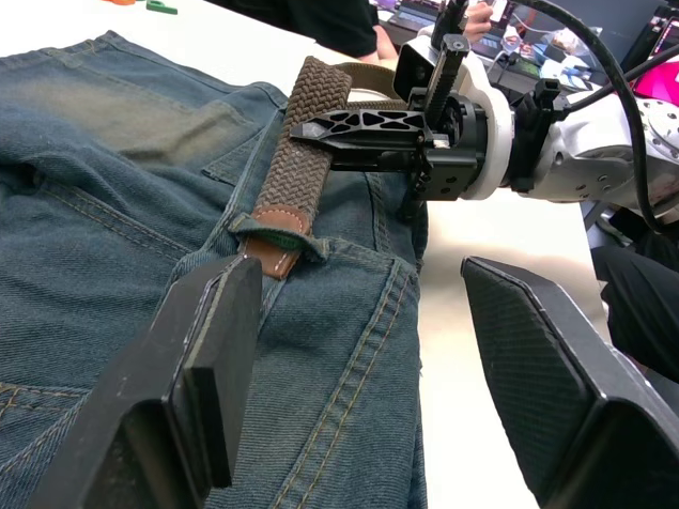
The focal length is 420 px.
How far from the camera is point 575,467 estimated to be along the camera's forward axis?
0.200 ft

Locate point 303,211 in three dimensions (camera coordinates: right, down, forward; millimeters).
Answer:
(-19, -23, 221)

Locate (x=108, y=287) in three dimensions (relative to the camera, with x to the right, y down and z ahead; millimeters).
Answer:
(-104, 15, 188)

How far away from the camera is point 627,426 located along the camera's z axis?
0.054m

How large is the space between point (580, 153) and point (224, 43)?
46.9cm

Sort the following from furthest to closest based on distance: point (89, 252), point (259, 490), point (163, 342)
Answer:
point (89, 252) > point (259, 490) > point (163, 342)

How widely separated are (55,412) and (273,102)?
324 millimetres

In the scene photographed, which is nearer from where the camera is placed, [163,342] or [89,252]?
[163,342]

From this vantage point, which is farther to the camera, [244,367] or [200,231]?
[200,231]

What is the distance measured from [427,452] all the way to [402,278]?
0.270ft

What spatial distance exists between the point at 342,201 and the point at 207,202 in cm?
8.2

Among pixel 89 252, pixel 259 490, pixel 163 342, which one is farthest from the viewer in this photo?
pixel 89 252

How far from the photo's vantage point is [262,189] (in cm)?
23.0

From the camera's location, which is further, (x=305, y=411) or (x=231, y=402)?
(x=305, y=411)

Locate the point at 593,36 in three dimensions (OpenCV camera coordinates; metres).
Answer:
(0.121, -0.104, 0.199)

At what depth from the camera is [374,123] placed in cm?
24.1

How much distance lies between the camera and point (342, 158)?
24.2 cm

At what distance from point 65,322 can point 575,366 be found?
18.4 cm

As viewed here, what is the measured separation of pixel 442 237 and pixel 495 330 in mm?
226

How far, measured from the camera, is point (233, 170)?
28.6 centimetres

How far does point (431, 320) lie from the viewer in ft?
0.772

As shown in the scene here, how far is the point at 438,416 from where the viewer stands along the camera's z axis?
0.194 meters

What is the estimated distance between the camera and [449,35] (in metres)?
0.213
